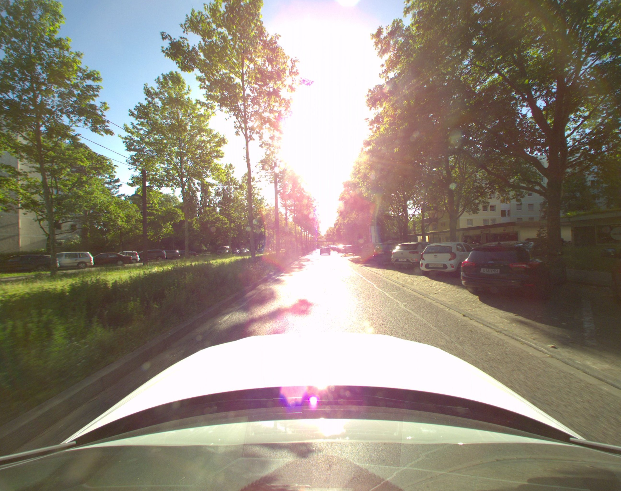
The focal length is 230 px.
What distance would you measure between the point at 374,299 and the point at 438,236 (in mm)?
56564

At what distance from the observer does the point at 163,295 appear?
17.8ft

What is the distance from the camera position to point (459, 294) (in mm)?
6816

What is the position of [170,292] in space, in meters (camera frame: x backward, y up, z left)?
(-5.24, -1.07, 3.24)

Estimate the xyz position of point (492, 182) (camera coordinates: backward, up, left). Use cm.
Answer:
(-2490, 649, -1903)

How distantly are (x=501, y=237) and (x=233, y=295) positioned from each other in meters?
51.2

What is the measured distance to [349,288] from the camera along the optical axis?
8.48 m

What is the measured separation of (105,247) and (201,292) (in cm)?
4411

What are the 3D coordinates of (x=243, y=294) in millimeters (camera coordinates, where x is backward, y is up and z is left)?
(-7374, -1562, 2268)

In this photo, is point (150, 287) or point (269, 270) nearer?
point (150, 287)

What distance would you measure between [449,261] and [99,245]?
163 feet

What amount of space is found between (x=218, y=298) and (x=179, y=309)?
1363 mm

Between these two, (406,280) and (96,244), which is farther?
(96,244)

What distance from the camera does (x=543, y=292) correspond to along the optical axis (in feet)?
18.7

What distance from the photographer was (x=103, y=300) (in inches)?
187

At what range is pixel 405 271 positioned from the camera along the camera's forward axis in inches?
491

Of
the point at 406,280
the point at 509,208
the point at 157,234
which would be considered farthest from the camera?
the point at 509,208

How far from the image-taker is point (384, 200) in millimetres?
32563

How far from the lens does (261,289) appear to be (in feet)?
27.4

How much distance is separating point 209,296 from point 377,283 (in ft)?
20.3

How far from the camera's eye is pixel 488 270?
595 centimetres

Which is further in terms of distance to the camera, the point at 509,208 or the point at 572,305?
the point at 509,208

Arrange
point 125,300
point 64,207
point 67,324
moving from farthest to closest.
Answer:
point 64,207, point 125,300, point 67,324
